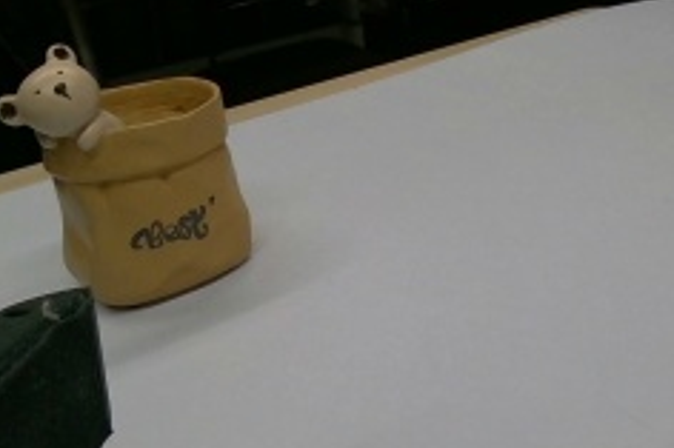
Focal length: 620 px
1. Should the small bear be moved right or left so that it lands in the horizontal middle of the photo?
right
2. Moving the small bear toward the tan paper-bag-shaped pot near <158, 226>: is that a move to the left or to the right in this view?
right
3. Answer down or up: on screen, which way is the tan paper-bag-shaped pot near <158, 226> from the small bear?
down
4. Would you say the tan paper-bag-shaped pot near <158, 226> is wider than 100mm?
no
